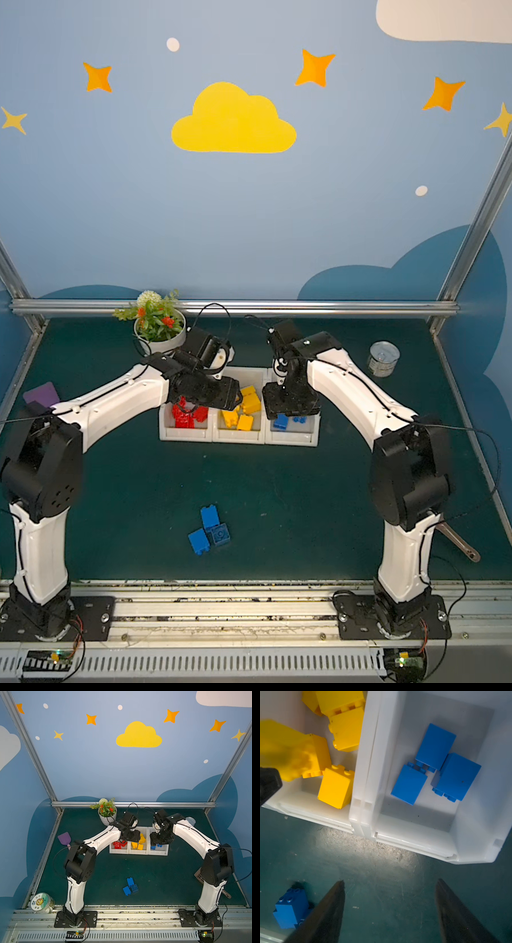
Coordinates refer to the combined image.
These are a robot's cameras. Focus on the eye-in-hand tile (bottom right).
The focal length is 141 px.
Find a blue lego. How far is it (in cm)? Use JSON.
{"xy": [290, 906], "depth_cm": 23.3}
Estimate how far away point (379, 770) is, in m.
0.11
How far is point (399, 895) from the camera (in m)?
0.24
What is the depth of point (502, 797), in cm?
11.5
